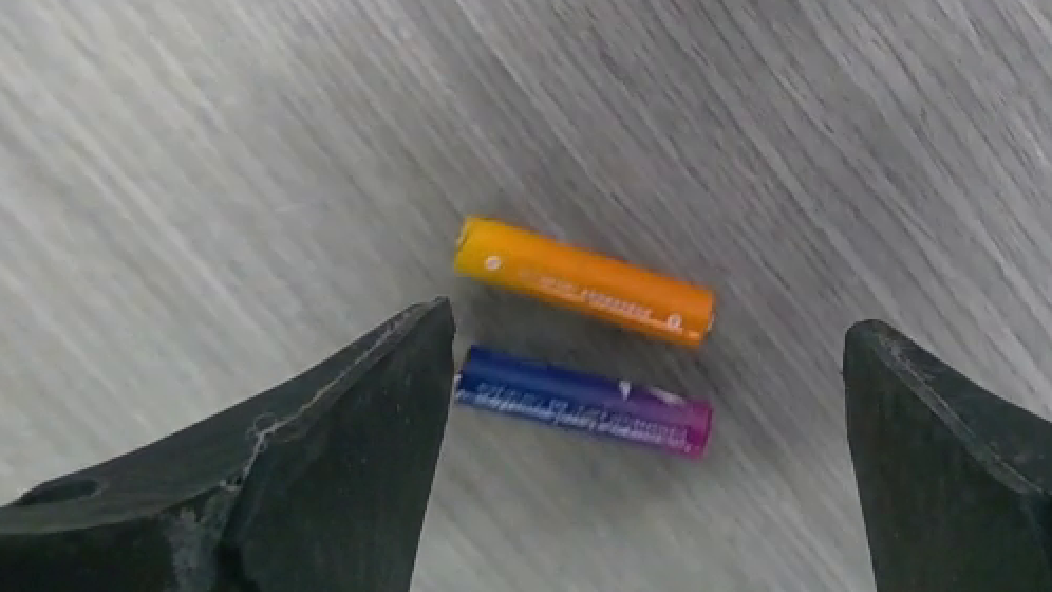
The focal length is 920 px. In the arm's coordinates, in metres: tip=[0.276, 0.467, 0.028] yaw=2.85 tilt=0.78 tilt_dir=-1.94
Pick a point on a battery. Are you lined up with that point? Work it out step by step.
Battery: at (529, 390)
Going straight down, the gripper lands at: (642, 330)
Gap right in the image ≈ -0.019 m
Gap up in the image ≈ -0.010 m
Image right, in the arm's axes = (cos(yaw), sin(yaw)) = (cos(2.85), sin(2.85)) = (-0.958, 0.287)
Image up, in the arm's axes = (-sin(yaw), cos(yaw)) = (-0.287, -0.958)
Move = gap right · image right + gap up · image up = -0.019 · (-0.958, 0.287) + (-0.010) · (-0.287, -0.958) = (0.021, 0.004) m
Goal = tip + move = (0.276, 0.467) + (0.021, 0.004) = (0.297, 0.471) m
Length of the move = √(0.021² + 0.004²) = 0.021 m
Lined up (within 0.02 m)? 0.021 ≥ 0.02, so no
